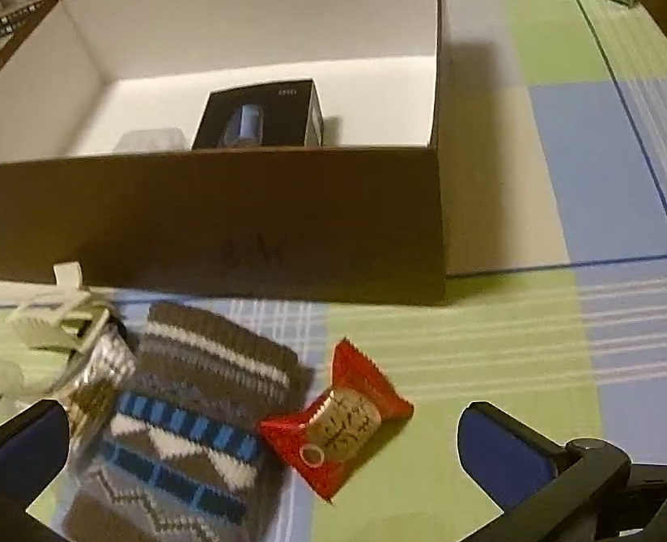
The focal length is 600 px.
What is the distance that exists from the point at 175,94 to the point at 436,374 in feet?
1.155

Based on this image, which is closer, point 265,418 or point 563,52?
point 265,418

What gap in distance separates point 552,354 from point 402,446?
94mm

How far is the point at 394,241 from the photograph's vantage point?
301 millimetres

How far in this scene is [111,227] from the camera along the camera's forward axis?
33.0cm

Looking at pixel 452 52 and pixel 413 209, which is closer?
pixel 413 209

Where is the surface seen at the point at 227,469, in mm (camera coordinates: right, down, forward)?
(-47, 91, 262)

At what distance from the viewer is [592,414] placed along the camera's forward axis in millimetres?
283

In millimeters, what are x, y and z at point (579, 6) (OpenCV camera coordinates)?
(239, -247, 500)

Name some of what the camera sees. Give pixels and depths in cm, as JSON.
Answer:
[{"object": "knitted pouch", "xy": [188, 447], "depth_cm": 26.8}]

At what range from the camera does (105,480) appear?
0.271m

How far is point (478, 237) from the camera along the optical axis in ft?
1.194

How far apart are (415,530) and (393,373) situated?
0.287 ft

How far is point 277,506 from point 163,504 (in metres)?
0.058

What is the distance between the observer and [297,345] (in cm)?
34.4

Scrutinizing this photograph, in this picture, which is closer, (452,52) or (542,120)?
(542,120)

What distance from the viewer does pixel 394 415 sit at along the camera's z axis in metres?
0.296

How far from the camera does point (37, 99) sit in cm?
45.5
